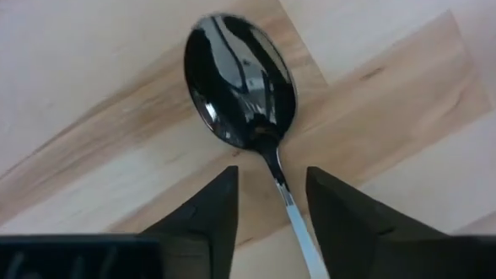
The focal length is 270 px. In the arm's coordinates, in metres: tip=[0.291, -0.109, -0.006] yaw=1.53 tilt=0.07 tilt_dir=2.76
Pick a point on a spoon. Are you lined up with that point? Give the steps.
Spoon: at (238, 75)
Spot straight below the gripper: (274, 177)
Error right in the picture ≈ -0.014 m
Error up in the picture ≈ 0.041 m
Picture right, in the arm's axes = (cos(yaw), sin(yaw)) = (cos(1.53), sin(1.53)) = (0.041, 0.999)
Picture up, in the arm's axes = (-sin(yaw), cos(yaw)) = (-0.999, 0.041)
Move = error right × picture right + error up × picture up = -0.014 × (0.041, 0.999) + 0.041 × (-0.999, 0.041) = (-0.042, -0.012) m
New position = tip + move = (0.291, -0.109) + (-0.042, -0.012) = (0.249, -0.121) m
Length of the move = √((-0.042)² + (-0.012)²) = 0.044 m
Lined up (within 0.02 m)? 0.044 ≥ 0.02, so no
